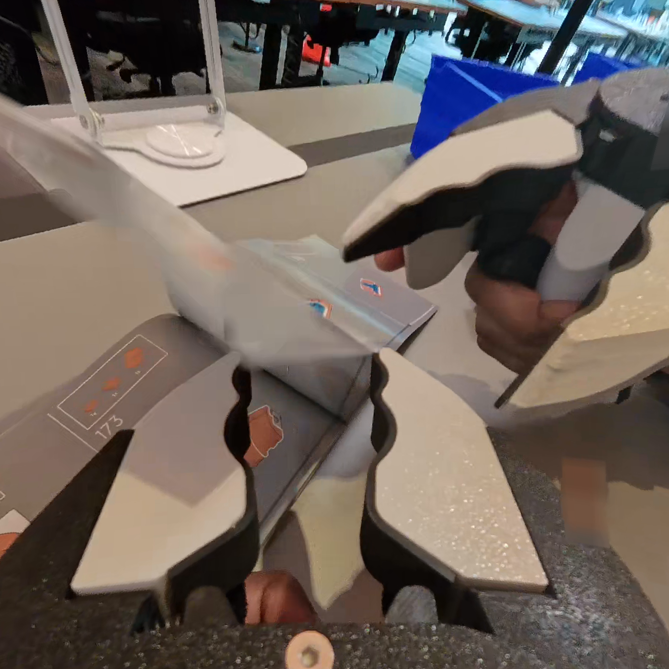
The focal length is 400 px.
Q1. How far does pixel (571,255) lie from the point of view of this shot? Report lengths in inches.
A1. Around 6.4 in

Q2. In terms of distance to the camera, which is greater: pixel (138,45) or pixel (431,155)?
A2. Pixel (138,45)

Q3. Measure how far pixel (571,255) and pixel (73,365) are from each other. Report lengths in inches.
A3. Around 9.5 in

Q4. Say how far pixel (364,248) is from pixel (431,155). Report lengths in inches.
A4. Around 1.6 in

